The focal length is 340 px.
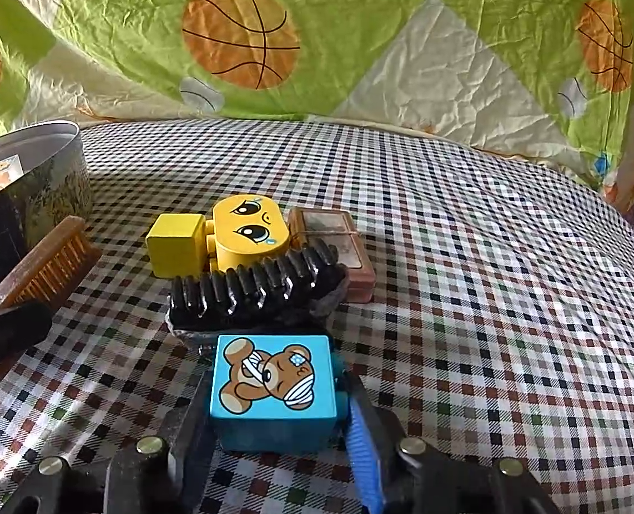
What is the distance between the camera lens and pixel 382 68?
394mm

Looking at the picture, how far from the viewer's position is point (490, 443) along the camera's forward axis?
118 millimetres

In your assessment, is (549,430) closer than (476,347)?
Yes

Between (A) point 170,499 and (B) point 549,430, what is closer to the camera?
(A) point 170,499

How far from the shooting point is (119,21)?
13.12 inches

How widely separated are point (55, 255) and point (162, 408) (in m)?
0.080

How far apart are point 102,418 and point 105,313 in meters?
0.064

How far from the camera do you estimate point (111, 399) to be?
4.58 inches

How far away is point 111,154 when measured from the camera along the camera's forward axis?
0.347 m

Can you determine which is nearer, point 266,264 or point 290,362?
point 290,362

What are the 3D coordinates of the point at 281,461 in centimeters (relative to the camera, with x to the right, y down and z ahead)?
(-1.1, 7.5, 10.9)

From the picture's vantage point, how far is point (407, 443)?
7.4cm

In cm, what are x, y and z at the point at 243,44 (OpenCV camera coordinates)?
(-8.6, -28.0, 37.4)

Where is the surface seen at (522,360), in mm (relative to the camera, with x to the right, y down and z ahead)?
(115, 53, 157)

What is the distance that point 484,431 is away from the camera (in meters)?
0.123

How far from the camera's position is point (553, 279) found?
220 mm

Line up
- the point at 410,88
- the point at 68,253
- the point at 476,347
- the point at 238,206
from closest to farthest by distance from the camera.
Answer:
1. the point at 68,253
2. the point at 476,347
3. the point at 238,206
4. the point at 410,88

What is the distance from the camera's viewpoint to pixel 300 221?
20.9 centimetres

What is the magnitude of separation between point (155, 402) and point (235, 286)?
2.38 inches

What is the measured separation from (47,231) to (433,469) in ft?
0.798

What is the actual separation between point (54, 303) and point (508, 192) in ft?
1.351

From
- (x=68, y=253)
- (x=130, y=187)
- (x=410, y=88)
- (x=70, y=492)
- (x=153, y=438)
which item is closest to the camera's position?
(x=70, y=492)

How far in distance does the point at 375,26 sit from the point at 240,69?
0.606 ft
